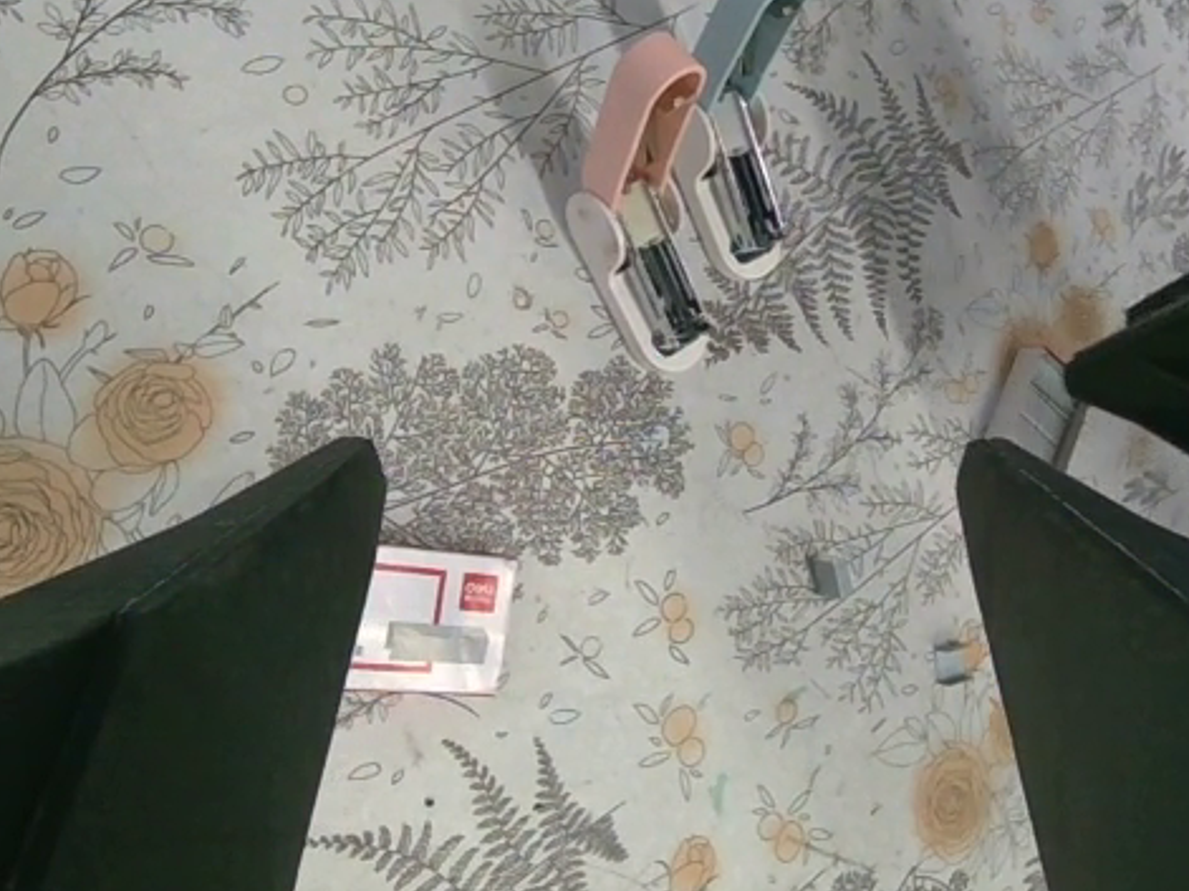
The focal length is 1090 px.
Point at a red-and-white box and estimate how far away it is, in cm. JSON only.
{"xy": [430, 647], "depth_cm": 28.6}
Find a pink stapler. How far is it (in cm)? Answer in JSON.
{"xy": [622, 210], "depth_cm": 33.1}
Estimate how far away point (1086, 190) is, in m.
0.492
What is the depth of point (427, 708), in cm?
30.0
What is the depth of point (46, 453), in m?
0.257
